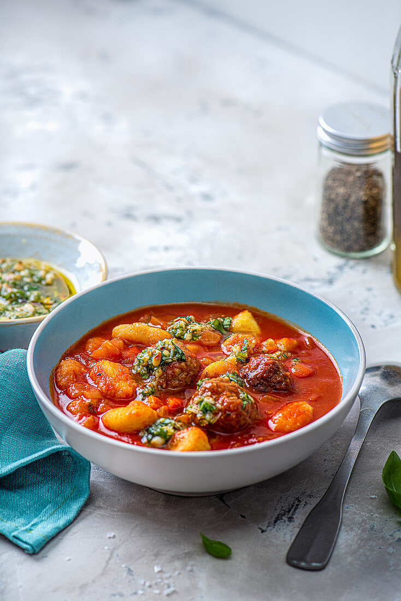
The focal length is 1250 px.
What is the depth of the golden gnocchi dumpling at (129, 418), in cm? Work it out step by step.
Edges: (105, 427), (153, 409)
Actual size ~ 2.8 cm
Size in pixels = sqrt((153 - 105)**2 + (427 - 409)**2) = 51 px
Distance = focal length * actual size / size in pixels = 1250 * 2.8 / 51 = 68.6 cm
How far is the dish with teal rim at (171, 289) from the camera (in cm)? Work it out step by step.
Edges: (27, 372), (364, 372)
Actual size ~ 19.7 cm
Size in pixels = 364 - 27 = 337 px
Distance = focal length * actual size / size in pixels = 1250 * 19.7 / 337 = 73.1 cm
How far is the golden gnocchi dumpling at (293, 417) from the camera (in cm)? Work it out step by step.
Edges: (269, 428), (312, 406)
Actual size ~ 2.6 cm
Size in pixels = sqrt((312 - 269)**2 + (428 - 406)**2) = 48 px
Distance = focal length * actual size / size in pixels = 1250 * 2.6 / 48 = 67.7 cm
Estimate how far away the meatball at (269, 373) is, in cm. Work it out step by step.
Edges: (240, 373), (290, 373)
Actual size ~ 2.9 cm
Size in pixels = 290 - 240 = 50 px
Distance = focal length * actual size / size in pixels = 1250 * 2.9 / 50 = 72.5 cm
